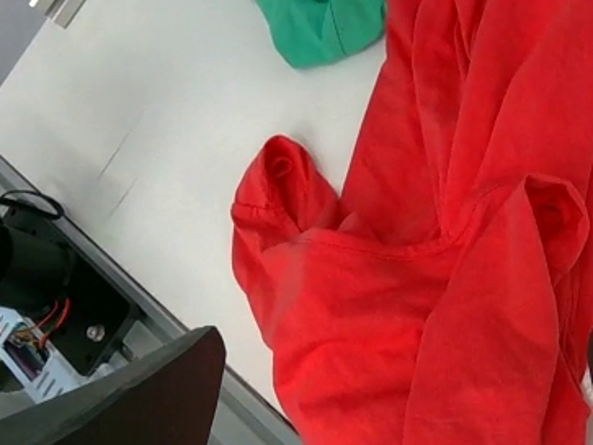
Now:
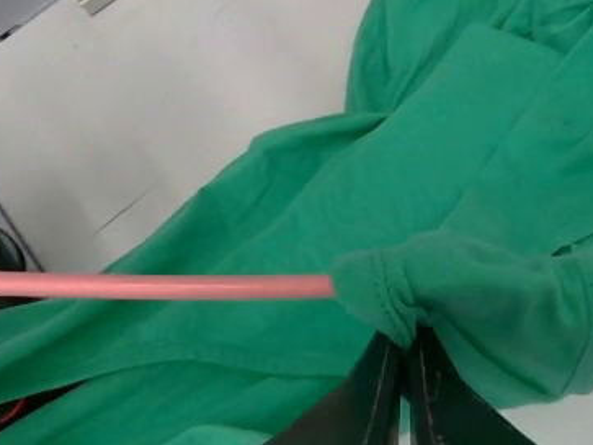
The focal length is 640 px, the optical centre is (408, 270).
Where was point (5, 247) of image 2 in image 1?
[38, 210]
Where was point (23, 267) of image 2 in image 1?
[53, 219]
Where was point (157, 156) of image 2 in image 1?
[128, 109]
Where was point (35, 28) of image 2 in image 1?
[29, 52]
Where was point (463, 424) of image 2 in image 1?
on the gripper
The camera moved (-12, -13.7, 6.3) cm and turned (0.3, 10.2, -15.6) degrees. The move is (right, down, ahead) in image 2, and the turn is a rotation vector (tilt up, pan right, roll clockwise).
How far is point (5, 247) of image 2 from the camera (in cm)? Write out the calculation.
In image 1: (38, 210)
Lens distortion: small
With the camera's turn undone = (38, 210) rotated by (-0.3, -10.2, 15.6) degrees = (-96, 79)
Parallax in y = 79 − 247 = -168 px
Pixels from centre = 79 − 270 = -191 px
Depth = (focal length × move down − pixels from centre × move ahead) / parallax = (640 × (-13.7) − (-191) × 6.3) / (-168) = (-8768 − (-1203.3)) / (-168) = -7564.7 / (-168) = 45.0 cm
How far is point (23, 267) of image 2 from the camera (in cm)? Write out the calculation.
In image 1: (53, 219)
Lens distortion: small
With the camera's turn undone = (53, 219) rotated by (-0.3, -10.2, 15.6) degrees = (-81, 94)
Parallax in y = 94 − 267 = -173 px
Pixels from centre = 94 − 270 = -176 px
Depth = (focal length × move down − pixels from centre × move ahead) / parallax = (640 × (-13.7) − (-176) × 6.3) / (-173) = (-8768 − (-1108.8)) / (-173) = -7659.2 / (-173) = 44.3 cm
